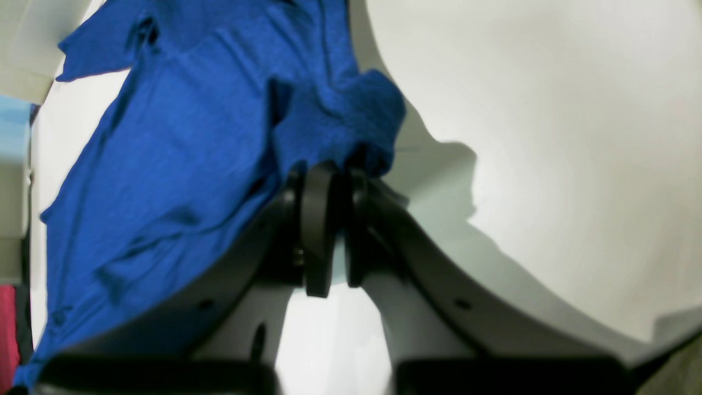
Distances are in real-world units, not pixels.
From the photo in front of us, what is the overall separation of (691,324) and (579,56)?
0.378 feet

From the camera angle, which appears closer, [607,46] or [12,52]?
[607,46]

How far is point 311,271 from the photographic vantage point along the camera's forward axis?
0.094 m

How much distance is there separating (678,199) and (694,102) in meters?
0.038

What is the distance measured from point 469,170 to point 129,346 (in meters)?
0.148

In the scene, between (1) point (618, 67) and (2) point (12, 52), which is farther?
(2) point (12, 52)

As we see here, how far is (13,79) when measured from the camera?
61.4 centimetres

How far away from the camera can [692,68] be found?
114mm

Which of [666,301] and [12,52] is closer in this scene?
[666,301]

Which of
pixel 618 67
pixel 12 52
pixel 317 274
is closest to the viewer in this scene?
pixel 317 274

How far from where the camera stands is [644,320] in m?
0.112

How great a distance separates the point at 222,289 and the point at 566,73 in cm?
16.5

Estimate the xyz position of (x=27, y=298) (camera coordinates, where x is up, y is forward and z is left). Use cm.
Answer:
(-19.5, 57.2, 62.6)

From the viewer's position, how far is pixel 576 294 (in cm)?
12.4

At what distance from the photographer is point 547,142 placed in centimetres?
13.7

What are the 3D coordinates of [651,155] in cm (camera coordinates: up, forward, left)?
(1.7, 11.7, -12.0)

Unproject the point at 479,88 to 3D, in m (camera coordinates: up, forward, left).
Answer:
(0.057, 0.156, -0.068)

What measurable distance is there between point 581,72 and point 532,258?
8.7 centimetres

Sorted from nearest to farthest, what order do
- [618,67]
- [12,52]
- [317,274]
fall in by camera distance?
[317,274]
[618,67]
[12,52]

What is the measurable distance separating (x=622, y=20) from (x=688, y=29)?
23 millimetres

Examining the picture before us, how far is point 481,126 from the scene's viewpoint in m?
0.153

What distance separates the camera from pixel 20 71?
0.608m

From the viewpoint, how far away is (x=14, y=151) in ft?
2.237
